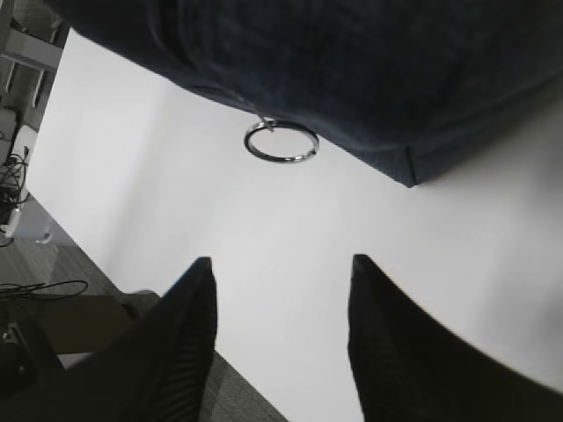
**Give the depth of pixel (x=49, y=164) relative to the camera. I need it in centimeters. No need to be exact.**
66 cm

**Give the depth of pixel (x=160, y=255) relative to the camera. I need it in centimeters. No need to be exact.**
41 cm

**Give the depth of pixel (x=530, y=144) relative to the camera. I need it in centimeters. No need to be exact.**
21 cm

